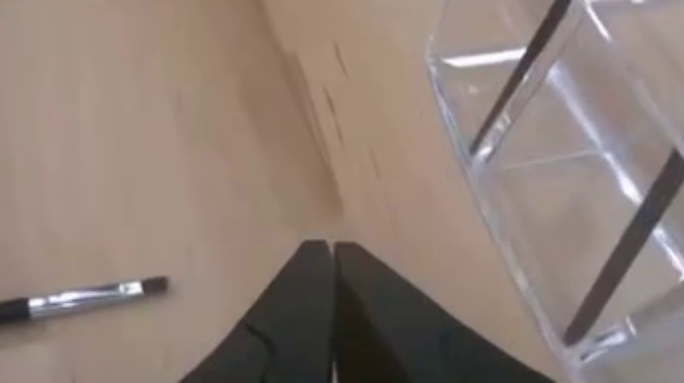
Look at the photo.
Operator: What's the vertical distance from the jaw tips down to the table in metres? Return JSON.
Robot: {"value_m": 0.081}
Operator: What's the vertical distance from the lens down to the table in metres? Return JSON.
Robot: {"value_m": 0.180}
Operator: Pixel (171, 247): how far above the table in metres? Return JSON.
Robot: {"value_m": 0.000}
